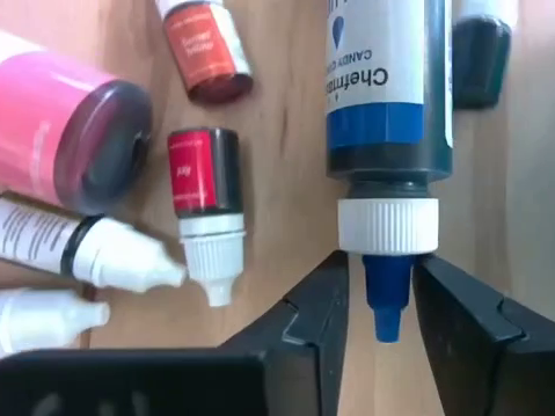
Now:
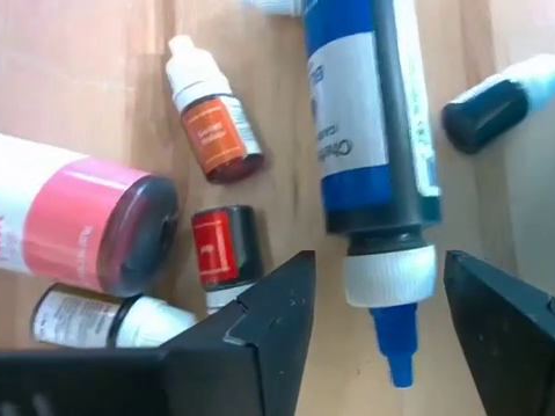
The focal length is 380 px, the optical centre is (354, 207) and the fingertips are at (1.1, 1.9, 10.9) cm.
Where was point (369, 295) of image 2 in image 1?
[366, 241]
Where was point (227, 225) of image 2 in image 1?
[208, 147]
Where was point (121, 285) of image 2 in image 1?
[81, 199]
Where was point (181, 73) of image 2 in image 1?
out of view
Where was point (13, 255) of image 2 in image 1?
out of view
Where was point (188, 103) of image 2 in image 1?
[172, 6]
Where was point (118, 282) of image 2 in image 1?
[78, 195]
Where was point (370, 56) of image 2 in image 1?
out of view
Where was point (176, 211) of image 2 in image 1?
[150, 130]
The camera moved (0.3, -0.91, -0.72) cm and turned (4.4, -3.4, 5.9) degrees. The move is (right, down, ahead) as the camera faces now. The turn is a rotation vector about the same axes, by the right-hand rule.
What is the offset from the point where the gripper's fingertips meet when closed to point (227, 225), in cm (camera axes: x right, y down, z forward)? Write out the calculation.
Same point in image 1: (208, 147)
Lens distortion: small
Corrected for the turn = (208, 147) rotated by (-4.4, 3.4, -5.9) degrees = (231, 191)
Disparity in y = 191 − 225 = -34 px
Pixels from centre = 191 − 207 = -16 px
Depth = (focal length × move down − pixels from centre × move ahead) ÷ disparity = (380 × (-0.91) − (-16) × (-0.72)) ÷ (-34) = (-345.8 − 11.52) ÷ (-34) = -357.32 ÷ (-34) = 10.5 cm
Right of the camera = (x − centre x) × depth ÷ focal length = (227 − 354) × 10.5 ÷ 380 = -3.5 cm
Down from the camera = (y − centre y) × depth ÷ focal length = (225 − 207) × 10.5 ÷ 380 = 0.5 cm
From the fingertips = (right, down, depth) − fingertips = (-3.5, 0.5, 10.5) − (1.1, 1.9, 10.9) = (-4.6, -1.4, -0.4) cm
Between the fingers? maybe
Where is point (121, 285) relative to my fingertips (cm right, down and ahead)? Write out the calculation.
Same point in image 1: (81, 199)
Lens distortion: small
Corrected for the turn = (81, 199) rotated by (-4.4, 3.4, -5.9) degrees = (115, 254)
Disparity in y = 254 − 285 = -31 px
Pixels from centre = 254 − 207 = 47 px
Depth = (focal length × move down − pixels from centre × move ahead) ÷ disparity = (380 × (-0.91) − 47 × (-0.72)) ÷ (-31) = (-345.8 − (-33.84)) ÷ (-31) = -311.96 ÷ (-31) = 10.1 cm
Right of the camera = (x − centre x) × depth ÷ focal length = (121 − 354) × 10.1 ÷ 380 = -6.2 cm
Down from the camera = (y − centre y) × depth ÷ focal length = (285 − 207) × 10.1 ÷ 380 = 2.1 cm
From the fingertips = (right, down, depth) − fingertips = (-6.2, 2.1, 10.1) − (1.1, 1.9, 10.9) = (-7.3, 0.2, -0.8) cm
Between the fingers? no
